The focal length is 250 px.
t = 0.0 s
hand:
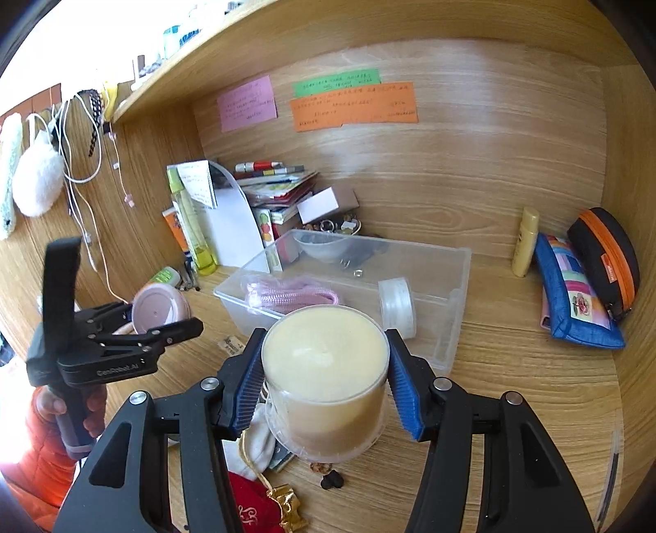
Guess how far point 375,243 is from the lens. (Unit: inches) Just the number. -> 12.3
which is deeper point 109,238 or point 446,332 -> point 109,238
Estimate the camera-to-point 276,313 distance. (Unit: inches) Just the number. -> 8.9
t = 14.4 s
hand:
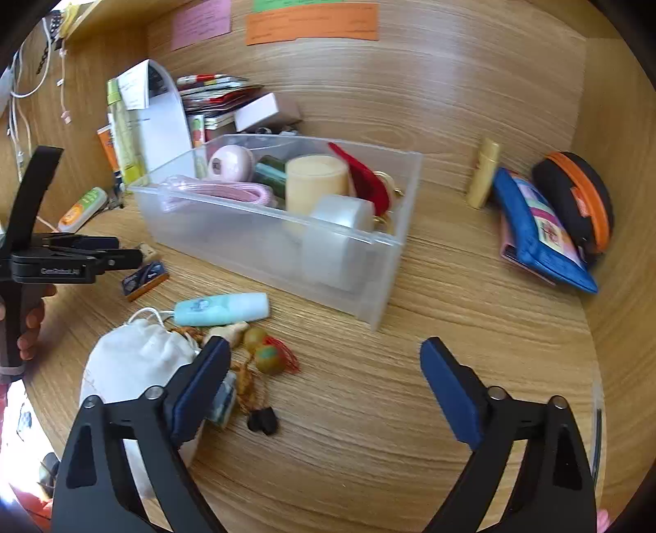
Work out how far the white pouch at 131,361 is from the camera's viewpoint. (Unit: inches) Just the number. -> 4.0
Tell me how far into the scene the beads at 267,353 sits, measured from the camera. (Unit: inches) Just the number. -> 5.5
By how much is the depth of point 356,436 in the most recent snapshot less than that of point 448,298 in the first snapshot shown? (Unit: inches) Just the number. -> 6.9
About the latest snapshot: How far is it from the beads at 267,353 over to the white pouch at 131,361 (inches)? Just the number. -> 3.2
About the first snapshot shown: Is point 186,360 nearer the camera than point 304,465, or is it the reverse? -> point 304,465
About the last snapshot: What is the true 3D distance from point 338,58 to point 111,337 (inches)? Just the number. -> 16.0
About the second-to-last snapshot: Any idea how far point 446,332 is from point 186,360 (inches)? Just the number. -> 12.9
